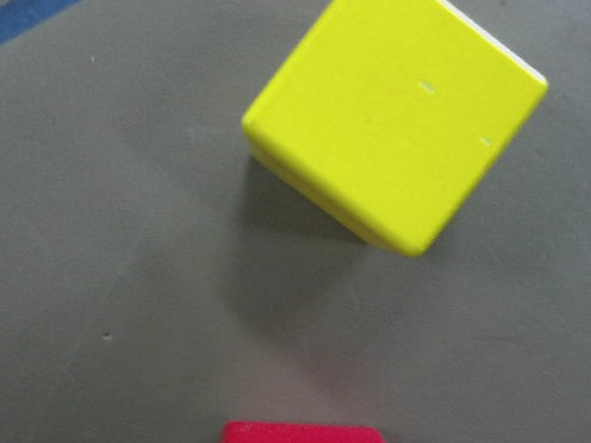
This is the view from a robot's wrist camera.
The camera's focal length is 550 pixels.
[INFO] depth reading for the spot at pixel column 10, row 257: 16.5 cm.
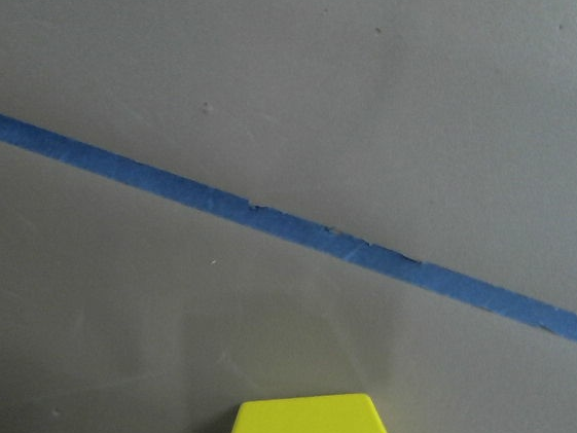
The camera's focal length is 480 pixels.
[INFO] depth reading for the spot at pixel column 513, row 274: 17.9 cm.
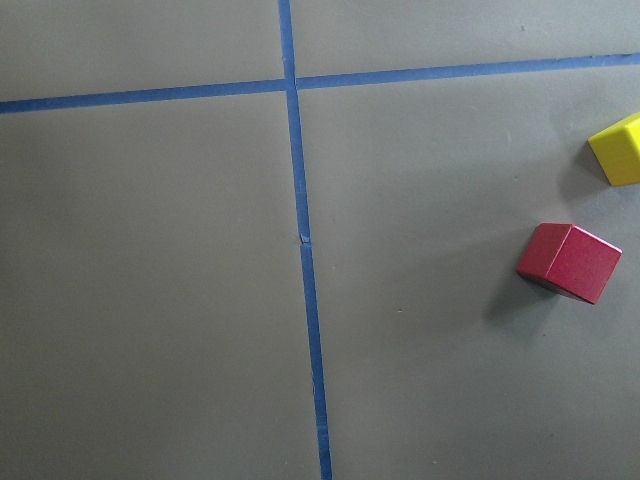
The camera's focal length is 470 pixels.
[INFO] depth reading for the spot at pixel column 62, row 299: 39.5 cm.
